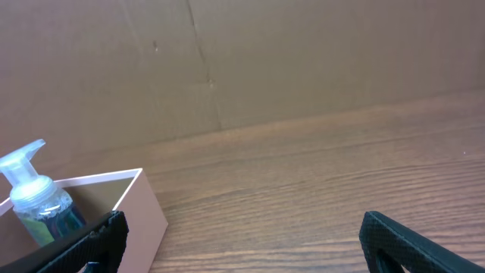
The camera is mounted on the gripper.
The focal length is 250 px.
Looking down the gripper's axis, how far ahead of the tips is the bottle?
The forward distance from the fingertips along the gripper's axis to the bottle is 151 millimeters.
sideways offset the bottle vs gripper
I need to move sideways to line up with the bottle, and the move is 229 millimeters to the left.
